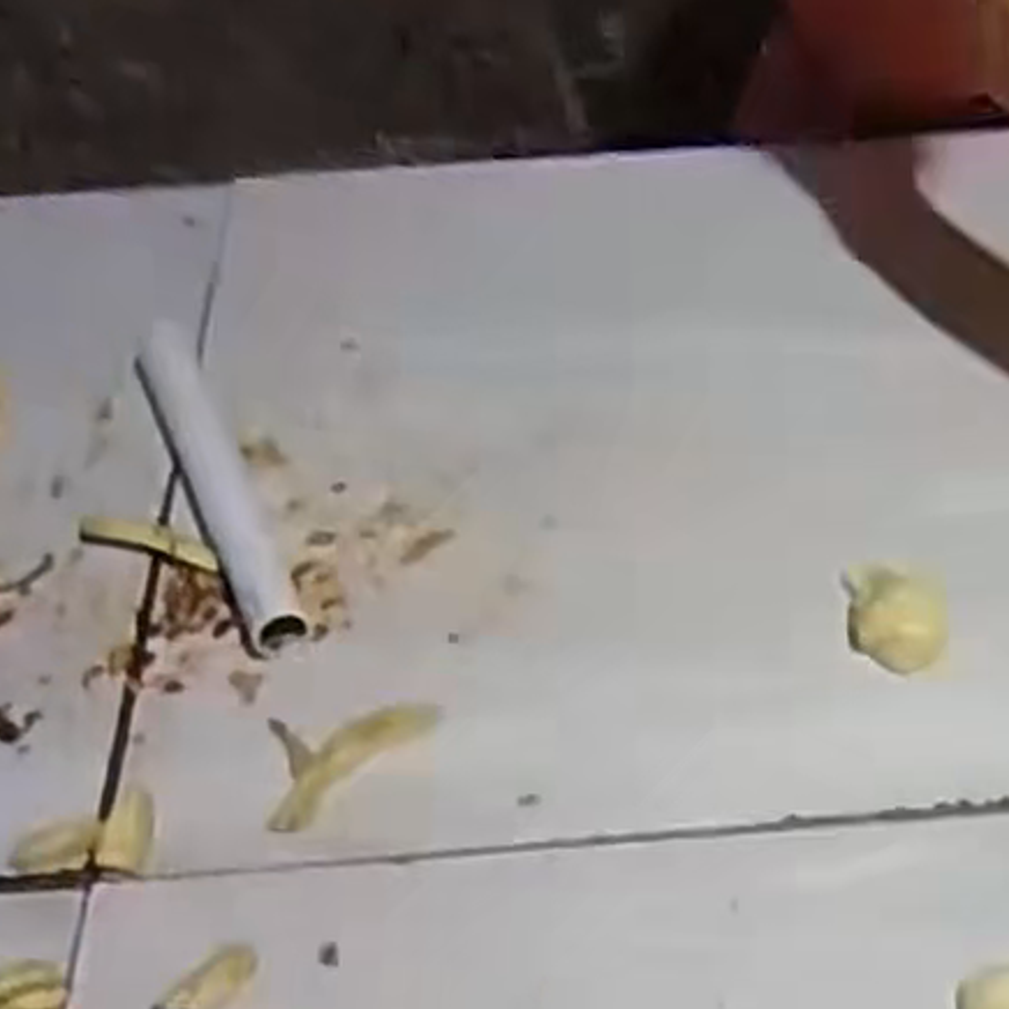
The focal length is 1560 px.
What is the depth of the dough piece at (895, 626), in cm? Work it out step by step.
Edges: (897, 565), (897, 674)
True size ~ 4.8 cm
Apparent size = 674 - 565 = 109 px
Distance = focal length * true size / apparent size = 1560 * 4.8 / 109 = 68.7 cm
